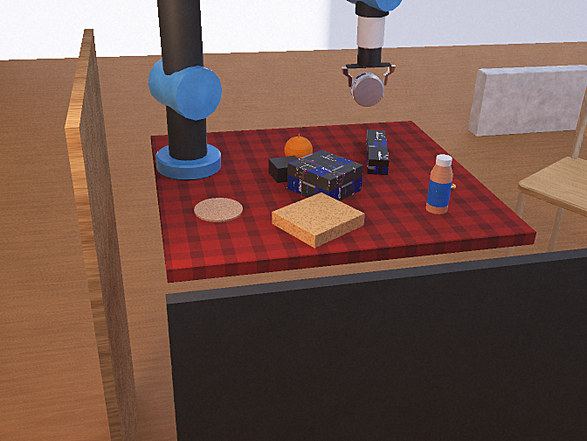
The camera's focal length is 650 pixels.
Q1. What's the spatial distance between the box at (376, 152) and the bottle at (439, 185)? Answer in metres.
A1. ~0.24 m

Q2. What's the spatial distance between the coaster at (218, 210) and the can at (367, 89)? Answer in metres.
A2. ~0.64 m

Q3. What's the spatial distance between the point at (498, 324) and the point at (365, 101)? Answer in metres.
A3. ~0.96 m

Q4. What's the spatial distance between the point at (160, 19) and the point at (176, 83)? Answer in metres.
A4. ~0.13 m

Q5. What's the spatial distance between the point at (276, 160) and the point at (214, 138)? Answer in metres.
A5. ~0.26 m

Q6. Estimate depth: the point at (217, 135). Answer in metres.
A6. ~1.64 m

